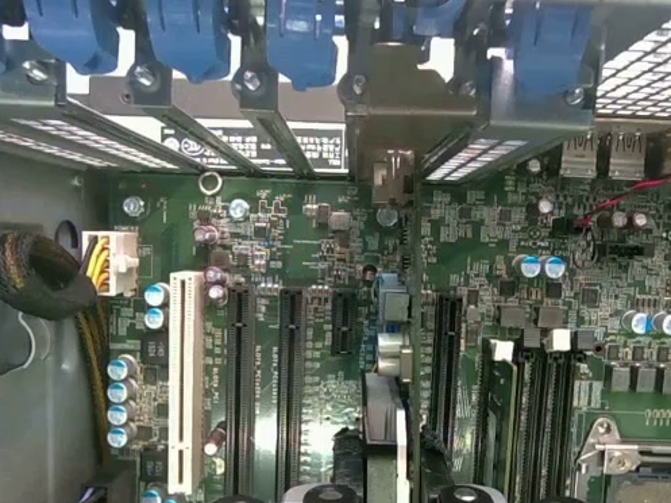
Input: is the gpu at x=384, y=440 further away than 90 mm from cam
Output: Yes
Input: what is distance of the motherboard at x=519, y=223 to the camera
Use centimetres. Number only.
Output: 21
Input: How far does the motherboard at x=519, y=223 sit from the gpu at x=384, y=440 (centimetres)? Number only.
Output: 11
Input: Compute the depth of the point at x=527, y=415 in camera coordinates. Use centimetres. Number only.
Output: 21
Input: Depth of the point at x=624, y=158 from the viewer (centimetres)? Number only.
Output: 19
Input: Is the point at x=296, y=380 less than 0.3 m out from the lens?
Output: Yes
